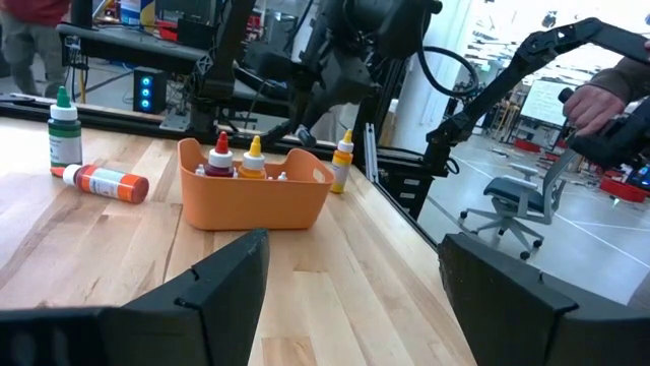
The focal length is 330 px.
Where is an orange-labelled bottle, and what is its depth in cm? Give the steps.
Location: (105, 182)
Edges: (51, 169), (147, 192)
Span in the image = √((147 - 51)² + (192 - 169)²) = 99 px
Real span ≈ 13.9 cm
Depth = focal length · real span / span in the image = 330 · 13.9 / 99 = 46.3 cm
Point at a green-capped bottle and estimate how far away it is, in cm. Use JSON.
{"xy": [64, 125], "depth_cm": 44.3}
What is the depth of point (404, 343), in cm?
33.4
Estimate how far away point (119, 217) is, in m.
0.415
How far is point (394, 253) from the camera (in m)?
0.479
